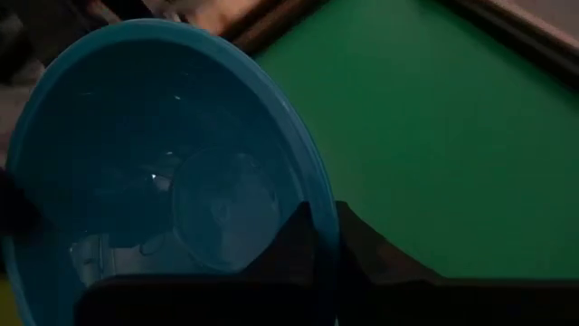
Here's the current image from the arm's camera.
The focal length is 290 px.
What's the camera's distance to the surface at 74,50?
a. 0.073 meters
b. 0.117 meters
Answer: b
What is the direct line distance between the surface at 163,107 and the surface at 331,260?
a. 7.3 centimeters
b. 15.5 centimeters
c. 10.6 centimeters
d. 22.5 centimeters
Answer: c
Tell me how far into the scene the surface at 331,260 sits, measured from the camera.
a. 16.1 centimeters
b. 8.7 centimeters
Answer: b
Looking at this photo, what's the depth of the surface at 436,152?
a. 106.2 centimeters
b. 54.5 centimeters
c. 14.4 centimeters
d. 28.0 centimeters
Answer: d
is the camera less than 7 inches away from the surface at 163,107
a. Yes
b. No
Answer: a
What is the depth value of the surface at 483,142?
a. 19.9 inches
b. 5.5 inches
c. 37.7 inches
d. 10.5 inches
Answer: d
